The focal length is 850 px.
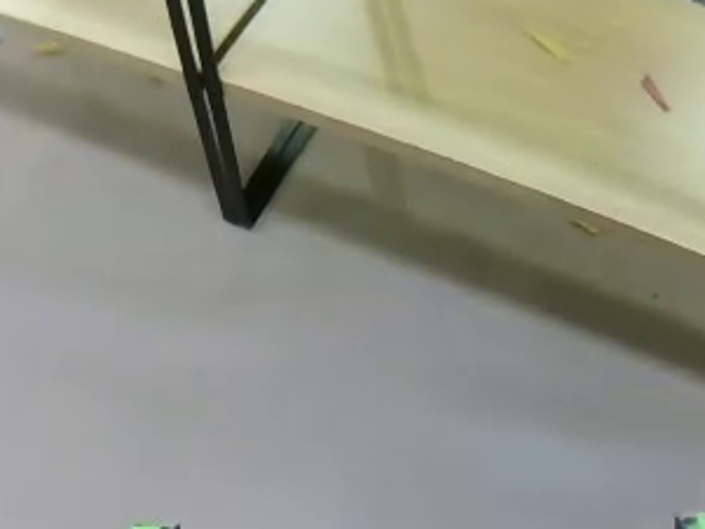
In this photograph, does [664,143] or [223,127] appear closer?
[664,143]

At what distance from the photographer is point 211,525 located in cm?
52.2

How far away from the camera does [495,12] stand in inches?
19.98

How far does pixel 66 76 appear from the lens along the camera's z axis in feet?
2.326

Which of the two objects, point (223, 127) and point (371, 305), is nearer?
point (223, 127)

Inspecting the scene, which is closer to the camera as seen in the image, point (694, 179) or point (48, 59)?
point (694, 179)

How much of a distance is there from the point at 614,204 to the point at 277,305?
259 millimetres

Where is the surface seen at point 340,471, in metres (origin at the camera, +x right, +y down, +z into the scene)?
(-0.008, 0.134, 0.537)

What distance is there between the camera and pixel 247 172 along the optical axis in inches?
25.75

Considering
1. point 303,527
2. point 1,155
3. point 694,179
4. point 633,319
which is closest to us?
point 694,179

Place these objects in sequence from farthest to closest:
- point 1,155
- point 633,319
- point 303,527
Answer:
1. point 1,155
2. point 633,319
3. point 303,527

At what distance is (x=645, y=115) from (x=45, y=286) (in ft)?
1.437

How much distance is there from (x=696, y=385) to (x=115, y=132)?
494mm

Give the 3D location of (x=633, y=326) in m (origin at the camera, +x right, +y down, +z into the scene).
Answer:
(0.200, 0.043, 0.578)

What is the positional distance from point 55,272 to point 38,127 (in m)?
0.147

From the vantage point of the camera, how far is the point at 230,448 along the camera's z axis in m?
0.547

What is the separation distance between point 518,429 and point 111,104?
42.7cm

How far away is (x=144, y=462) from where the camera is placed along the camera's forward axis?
1.783ft

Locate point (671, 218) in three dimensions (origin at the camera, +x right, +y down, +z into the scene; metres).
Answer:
(0.170, -0.026, 0.431)

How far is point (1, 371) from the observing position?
0.578 m

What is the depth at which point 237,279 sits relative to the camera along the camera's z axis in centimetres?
60.6

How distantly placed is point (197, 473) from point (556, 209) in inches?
11.27

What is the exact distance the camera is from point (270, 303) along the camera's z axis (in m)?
0.596
